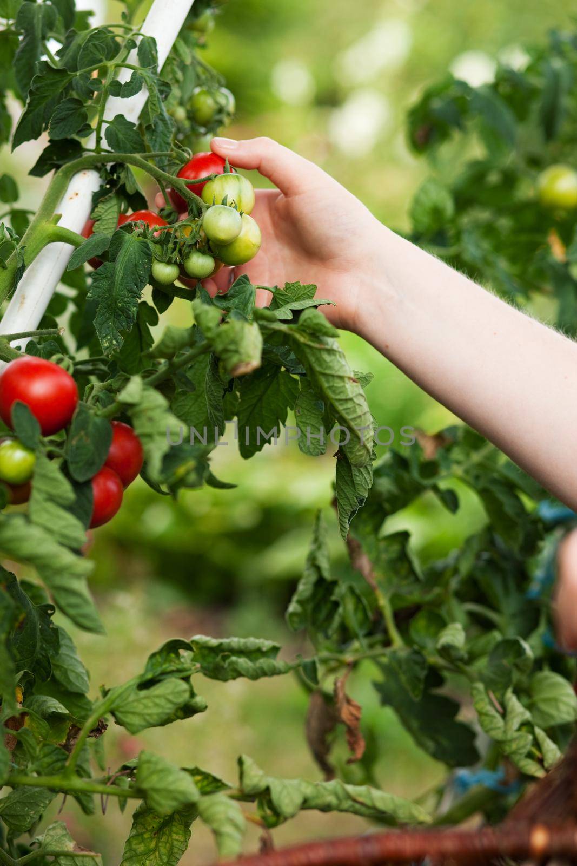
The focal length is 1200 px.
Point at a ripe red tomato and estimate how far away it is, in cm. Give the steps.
Location: (125, 453)
Endpoints: (121, 421), (127, 486)
Apparent size = √((127 - 121)² + (486 - 421)²) = 65 px
Real size ≈ 4.3 cm
Distance = focal length × real size / apparent size = 1200 × 4.3 / 65 = 79.4 cm
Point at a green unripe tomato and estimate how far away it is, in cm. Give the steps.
Location: (230, 191)
Endpoints: (203, 187), (253, 196)
Apparent size = √((253 - 203)² + (196 - 187)²) = 51 px
Real size ≈ 3.7 cm
Distance = focal length × real size / apparent size = 1200 × 3.7 / 51 = 87.1 cm
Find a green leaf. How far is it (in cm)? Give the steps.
Location: (325, 796)
Endpoints: (240, 783), (429, 816)
Apparent size = √((429 - 240)² + (816 - 783)²) = 192 px
Real size ≈ 13.2 cm
Distance = focal length × real size / apparent size = 1200 × 13.2 / 192 = 82.5 cm
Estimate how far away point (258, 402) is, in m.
0.875
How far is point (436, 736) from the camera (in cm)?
113.9
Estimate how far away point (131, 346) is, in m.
0.926
